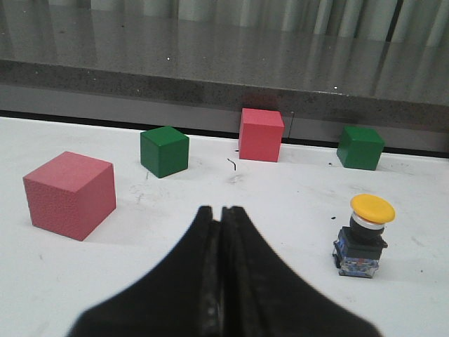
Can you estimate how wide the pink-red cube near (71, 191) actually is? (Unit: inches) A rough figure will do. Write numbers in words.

four inches

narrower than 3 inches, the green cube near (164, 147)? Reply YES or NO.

YES

